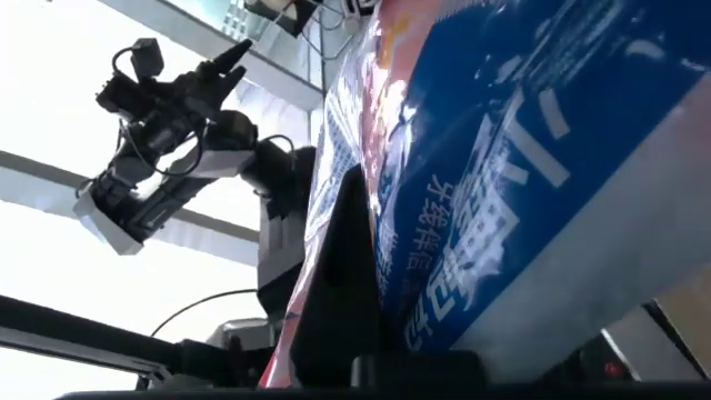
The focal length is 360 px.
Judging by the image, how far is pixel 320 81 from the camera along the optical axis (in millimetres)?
3253

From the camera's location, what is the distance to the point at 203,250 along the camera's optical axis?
1.783 metres

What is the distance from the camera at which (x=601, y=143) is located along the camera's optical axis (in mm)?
47

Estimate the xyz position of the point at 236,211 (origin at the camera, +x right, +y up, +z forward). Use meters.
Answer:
(-0.612, -0.067, 1.863)

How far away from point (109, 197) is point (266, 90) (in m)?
2.652

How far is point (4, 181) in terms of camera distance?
1442mm

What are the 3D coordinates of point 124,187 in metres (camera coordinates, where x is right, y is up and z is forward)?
(-0.447, 0.022, 0.698)

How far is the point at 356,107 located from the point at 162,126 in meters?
0.619

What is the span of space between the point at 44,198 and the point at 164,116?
4.349 feet

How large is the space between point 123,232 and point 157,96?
0.300 meters

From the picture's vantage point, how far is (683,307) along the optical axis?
0.903 ft

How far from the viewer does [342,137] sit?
0.124m

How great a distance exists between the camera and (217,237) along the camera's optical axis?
5.733 feet

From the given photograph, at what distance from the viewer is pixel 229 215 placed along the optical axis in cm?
184.1

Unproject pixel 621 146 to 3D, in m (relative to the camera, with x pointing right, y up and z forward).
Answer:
(0.034, 0.007, 0.046)

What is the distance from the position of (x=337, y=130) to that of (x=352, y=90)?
0.020 m

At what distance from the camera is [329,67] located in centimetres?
321.7

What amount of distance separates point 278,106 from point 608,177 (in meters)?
3.401
